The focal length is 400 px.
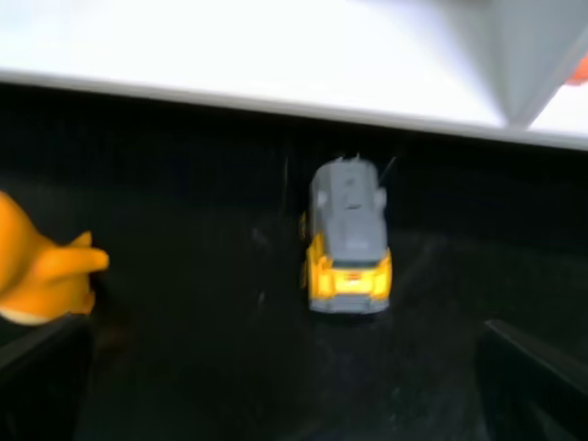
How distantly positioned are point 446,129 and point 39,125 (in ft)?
1.28

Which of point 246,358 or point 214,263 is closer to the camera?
point 246,358

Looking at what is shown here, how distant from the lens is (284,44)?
0.33 meters

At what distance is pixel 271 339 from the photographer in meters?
0.30

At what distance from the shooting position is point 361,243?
0.27 meters

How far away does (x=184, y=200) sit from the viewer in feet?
1.17

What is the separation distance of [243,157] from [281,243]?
0.329ft

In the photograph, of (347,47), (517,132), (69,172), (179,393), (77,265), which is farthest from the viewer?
(69,172)

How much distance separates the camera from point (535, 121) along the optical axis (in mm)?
295

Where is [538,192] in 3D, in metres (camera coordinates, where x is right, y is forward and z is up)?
(0.224, 0.386, 0.025)

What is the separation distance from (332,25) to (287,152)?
0.389 feet

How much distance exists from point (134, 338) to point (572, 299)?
345 mm

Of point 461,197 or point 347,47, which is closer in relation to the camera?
point 347,47

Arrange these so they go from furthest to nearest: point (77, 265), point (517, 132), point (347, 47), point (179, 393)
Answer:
point (347, 47), point (517, 132), point (179, 393), point (77, 265)

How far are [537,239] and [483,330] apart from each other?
0.340 feet

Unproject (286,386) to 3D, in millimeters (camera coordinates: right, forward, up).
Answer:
(-6, 282, -118)

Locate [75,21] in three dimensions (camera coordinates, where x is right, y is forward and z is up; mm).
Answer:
(-192, 330, 175)

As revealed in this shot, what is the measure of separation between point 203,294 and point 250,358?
0.204 ft

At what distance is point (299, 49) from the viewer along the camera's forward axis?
1.058 ft

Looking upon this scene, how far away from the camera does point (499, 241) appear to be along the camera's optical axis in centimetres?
35.7

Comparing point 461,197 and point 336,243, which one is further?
point 461,197

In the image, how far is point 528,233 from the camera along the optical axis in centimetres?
36.3

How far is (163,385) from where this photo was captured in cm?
27.5
